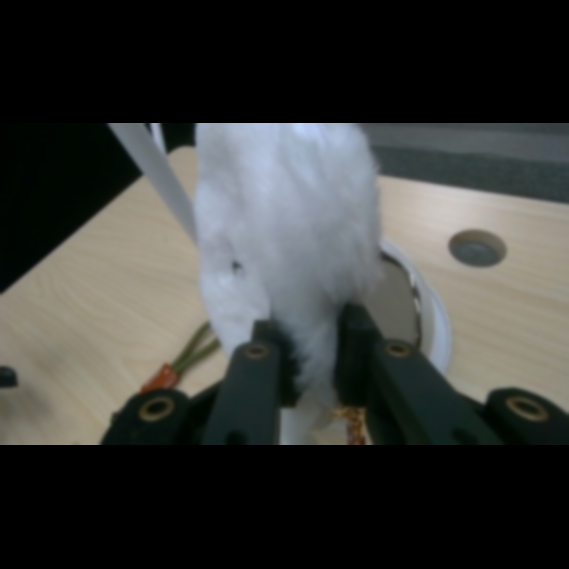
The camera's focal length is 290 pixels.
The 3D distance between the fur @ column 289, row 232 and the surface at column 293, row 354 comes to 35 mm.
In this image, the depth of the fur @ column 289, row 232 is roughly 75 mm.
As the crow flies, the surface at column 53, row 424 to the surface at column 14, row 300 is 233 mm.
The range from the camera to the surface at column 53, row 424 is 288 mm.
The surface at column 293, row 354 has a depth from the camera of 84 mm.
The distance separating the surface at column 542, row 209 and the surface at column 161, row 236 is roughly 456 mm.
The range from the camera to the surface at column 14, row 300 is 416 mm.
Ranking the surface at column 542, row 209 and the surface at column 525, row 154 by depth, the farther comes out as the surface at column 525, row 154.
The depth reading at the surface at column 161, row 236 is 419 mm.
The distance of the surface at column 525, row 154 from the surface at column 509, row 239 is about 1334 mm.
